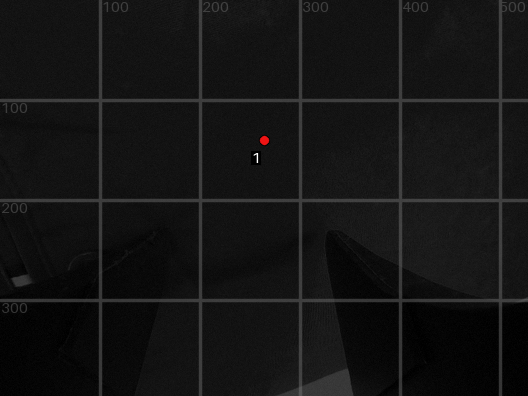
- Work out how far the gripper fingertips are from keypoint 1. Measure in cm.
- 4.5 cm.
